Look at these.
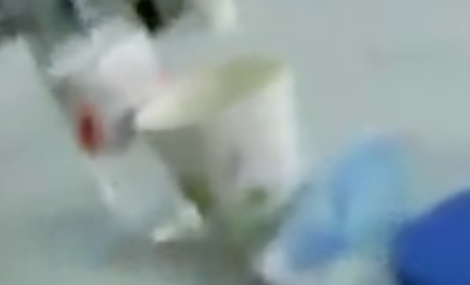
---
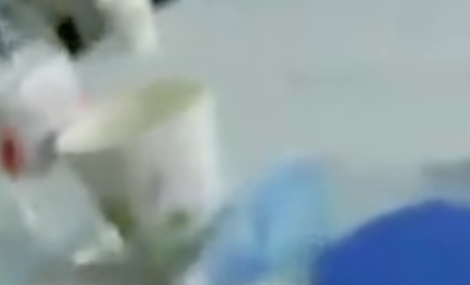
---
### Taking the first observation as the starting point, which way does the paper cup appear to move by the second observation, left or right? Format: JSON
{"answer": "left"}

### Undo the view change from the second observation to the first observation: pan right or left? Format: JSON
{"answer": "right"}

